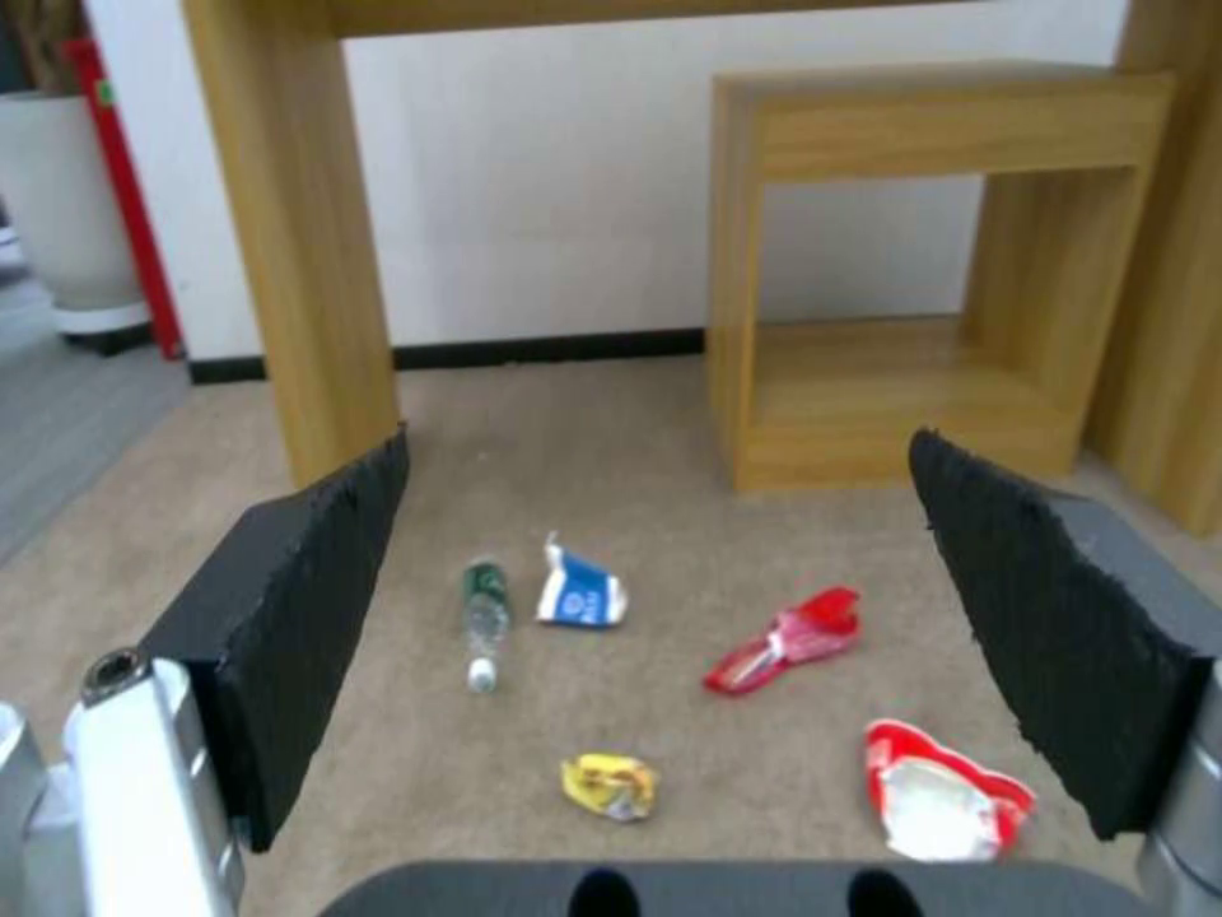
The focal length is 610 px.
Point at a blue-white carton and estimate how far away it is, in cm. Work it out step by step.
Position in the image: (579, 595)
Edge pixels: (547, 578), (624, 589)
Size in the image = √((624 − 547)² + (589 − 578)²) = 78 px
Actual size ≈ 11.2 cm
Depth = focal length × actual size ÷ size in the image = 610 × 11.2 ÷ 78 = 87.6 cm
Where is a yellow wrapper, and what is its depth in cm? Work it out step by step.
Position in the image: (611, 783)
Edge pixels: (561, 787), (656, 787)
Size in the image = 656 − 561 = 95 px
Actual size ≈ 10.1 cm
Depth = focal length × actual size ÷ size in the image = 610 × 10.1 ÷ 95 = 64.9 cm
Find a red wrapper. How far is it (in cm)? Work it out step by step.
Position in the image: (787, 637)
Edge pixels: (704, 683), (855, 610)
Size in the image = √((855 − 704)² + (683 − 610)²) = 168 px
Actual size ≈ 21.4 cm
Depth = focal length × actual size ÷ size in the image = 610 × 21.4 ÷ 168 = 77.7 cm
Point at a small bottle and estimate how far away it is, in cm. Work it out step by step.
Position in the image: (484, 619)
Edge pixels: (465, 626), (511, 624)
Size in the image = √((511 − 465)² + (626 − 624)²) = 46 px
Actual size ≈ 6.1 cm
Depth = focal length × actual size ÷ size in the image = 610 × 6.1 ÷ 46 = 80.9 cm
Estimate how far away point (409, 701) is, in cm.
76.4
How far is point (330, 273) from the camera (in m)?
0.94
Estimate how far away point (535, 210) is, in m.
1.37
